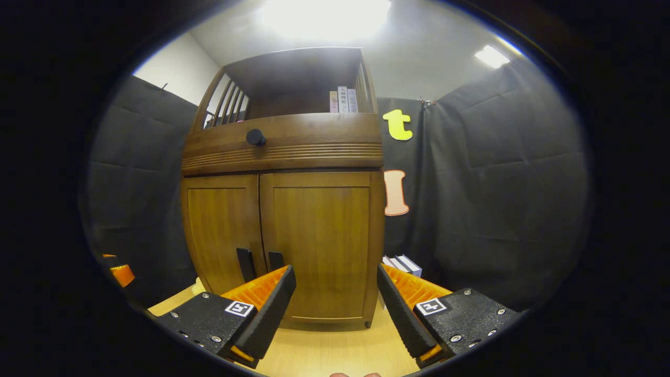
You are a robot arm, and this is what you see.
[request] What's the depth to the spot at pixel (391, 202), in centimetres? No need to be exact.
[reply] Maybe 102 centimetres.
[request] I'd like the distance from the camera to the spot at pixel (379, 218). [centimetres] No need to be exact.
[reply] Close to 35 centimetres.
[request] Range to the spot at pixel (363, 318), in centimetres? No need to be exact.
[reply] Approximately 37 centimetres.
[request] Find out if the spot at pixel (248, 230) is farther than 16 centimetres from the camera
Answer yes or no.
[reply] Yes
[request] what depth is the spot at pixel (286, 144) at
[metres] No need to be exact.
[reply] 0.35 metres or so.
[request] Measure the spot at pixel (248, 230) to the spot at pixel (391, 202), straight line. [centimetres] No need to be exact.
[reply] 87 centimetres or so.
